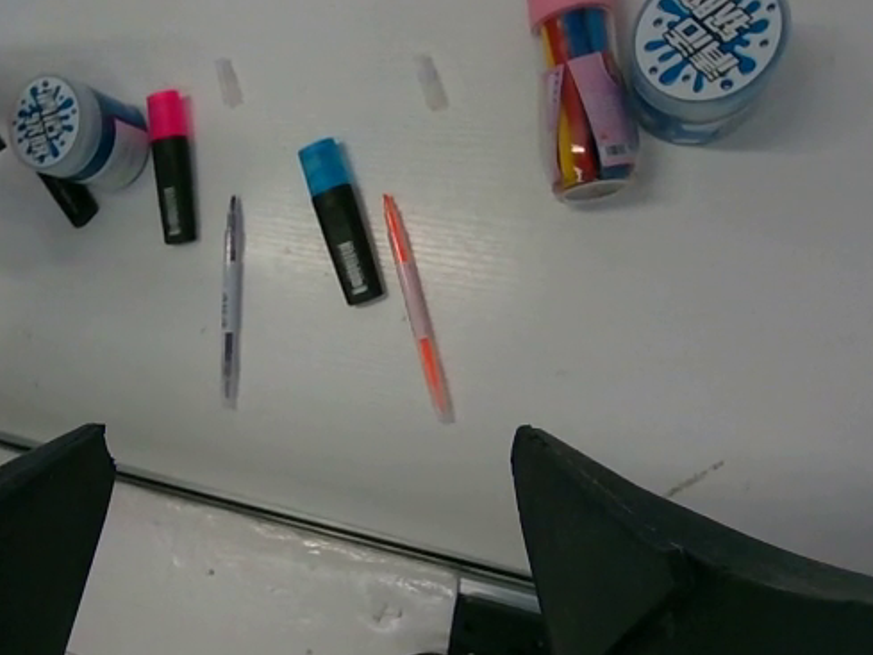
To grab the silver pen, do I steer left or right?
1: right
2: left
2
